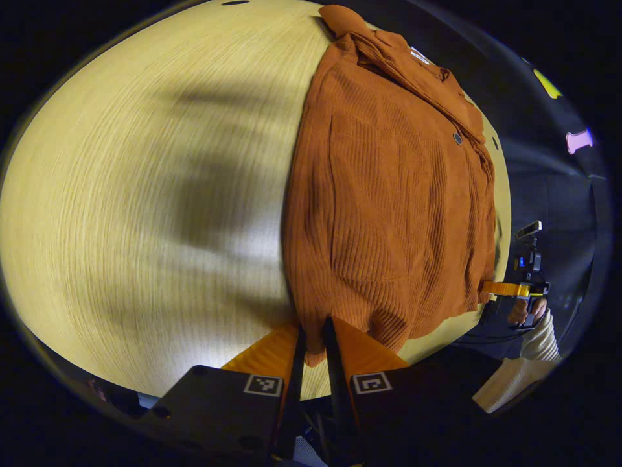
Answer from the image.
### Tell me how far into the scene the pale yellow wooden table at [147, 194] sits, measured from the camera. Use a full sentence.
The image puts the pale yellow wooden table at [147, 194] at a depth of 8.3 cm.

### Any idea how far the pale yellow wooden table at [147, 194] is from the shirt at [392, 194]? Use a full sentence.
The vector from the pale yellow wooden table at [147, 194] to the shirt at [392, 194] has a length of 16.3 cm.

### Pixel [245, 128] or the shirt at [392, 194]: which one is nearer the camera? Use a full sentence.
In this photo, of pixel [245, 128] and the shirt at [392, 194], the one closer to the camera is pixel [245, 128].

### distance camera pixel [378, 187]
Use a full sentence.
The estimated depth of pixel [378, 187] from the camera is 13.9 cm.

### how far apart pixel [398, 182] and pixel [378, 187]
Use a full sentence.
The distance of pixel [398, 182] from pixel [378, 187] is about 2.6 cm.

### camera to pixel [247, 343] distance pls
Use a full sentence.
In camera coordinates, pixel [247, 343] has a depth of 11.5 cm.

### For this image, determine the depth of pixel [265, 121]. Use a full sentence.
From the lens, pixel [265, 121] is about 10.5 cm away.

